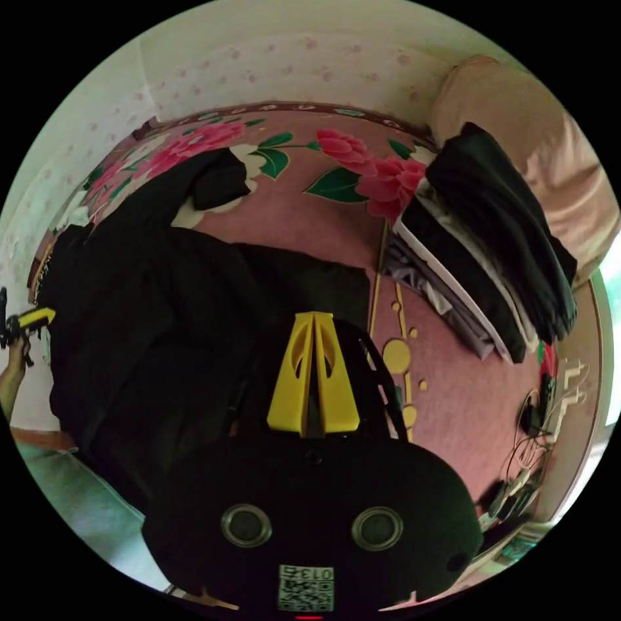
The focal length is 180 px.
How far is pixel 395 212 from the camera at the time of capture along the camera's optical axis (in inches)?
14.32

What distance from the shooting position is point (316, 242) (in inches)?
12.80

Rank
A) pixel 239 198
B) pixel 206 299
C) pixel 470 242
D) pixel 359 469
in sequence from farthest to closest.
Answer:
pixel 239 198
pixel 206 299
pixel 470 242
pixel 359 469

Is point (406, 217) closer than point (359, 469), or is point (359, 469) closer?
point (359, 469)

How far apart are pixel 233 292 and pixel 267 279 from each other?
5.5 centimetres

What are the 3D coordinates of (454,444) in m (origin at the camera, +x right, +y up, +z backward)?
(0.254, -0.233, -0.213)

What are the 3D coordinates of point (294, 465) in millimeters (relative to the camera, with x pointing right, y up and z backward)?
(-5, -44, -41)

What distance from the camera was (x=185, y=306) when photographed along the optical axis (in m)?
0.24

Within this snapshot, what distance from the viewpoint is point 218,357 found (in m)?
0.23

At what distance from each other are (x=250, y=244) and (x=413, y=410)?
374 mm

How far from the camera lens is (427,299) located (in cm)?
29.3

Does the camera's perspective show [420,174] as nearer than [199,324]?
No

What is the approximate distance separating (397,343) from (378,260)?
0.15 metres

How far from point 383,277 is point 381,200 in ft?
0.71

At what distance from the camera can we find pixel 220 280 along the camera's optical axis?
10.48 inches

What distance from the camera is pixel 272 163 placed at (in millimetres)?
417

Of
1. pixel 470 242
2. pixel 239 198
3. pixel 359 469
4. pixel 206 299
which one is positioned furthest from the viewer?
pixel 239 198

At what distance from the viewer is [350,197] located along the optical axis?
0.37 meters

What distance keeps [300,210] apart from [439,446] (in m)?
0.51

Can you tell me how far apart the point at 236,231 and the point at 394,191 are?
15.54 inches

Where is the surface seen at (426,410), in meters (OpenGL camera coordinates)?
(0.185, -0.157, -0.233)

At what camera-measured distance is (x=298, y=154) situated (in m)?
0.44
